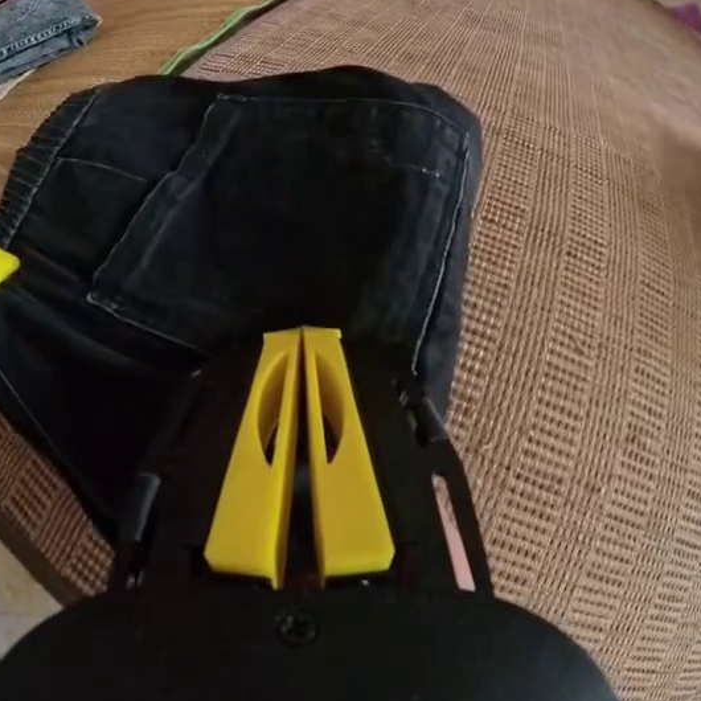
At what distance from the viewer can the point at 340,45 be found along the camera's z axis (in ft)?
1.255

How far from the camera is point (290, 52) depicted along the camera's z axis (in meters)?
0.380

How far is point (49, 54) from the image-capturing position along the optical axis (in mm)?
418

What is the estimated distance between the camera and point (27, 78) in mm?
429
